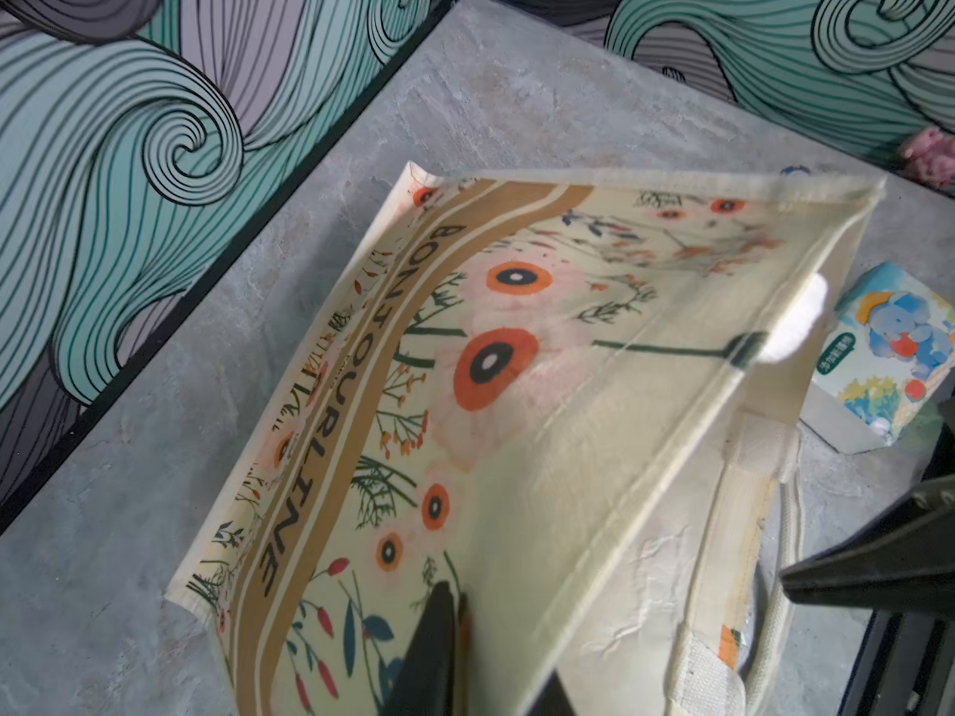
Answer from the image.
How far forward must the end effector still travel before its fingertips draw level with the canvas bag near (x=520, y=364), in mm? 58 mm in the pointing direction.
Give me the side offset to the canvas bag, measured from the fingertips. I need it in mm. 16 mm to the right, roughly.
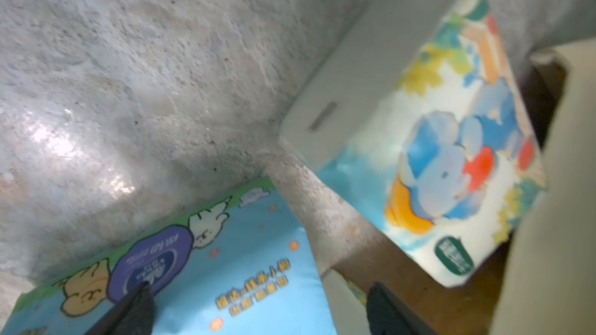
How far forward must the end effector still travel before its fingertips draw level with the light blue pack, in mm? 14 mm in the pointing direction.
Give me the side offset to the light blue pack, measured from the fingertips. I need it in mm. 15 mm to the left, roughly.
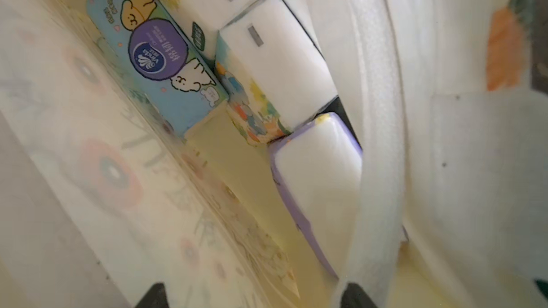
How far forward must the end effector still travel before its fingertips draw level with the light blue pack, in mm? 191 mm in the pointing direction.
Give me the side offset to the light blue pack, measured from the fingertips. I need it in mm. 85 mm to the left, roughly.
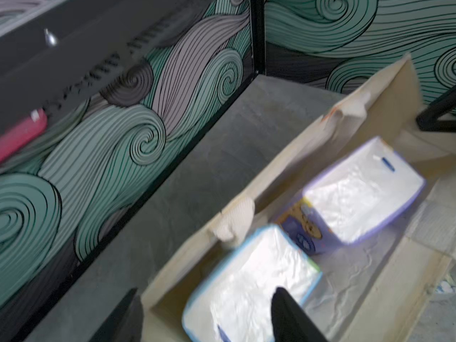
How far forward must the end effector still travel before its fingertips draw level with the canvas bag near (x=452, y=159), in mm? 133 mm in the pointing direction.
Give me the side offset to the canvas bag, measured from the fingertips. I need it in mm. 226 mm to the right, roughly.
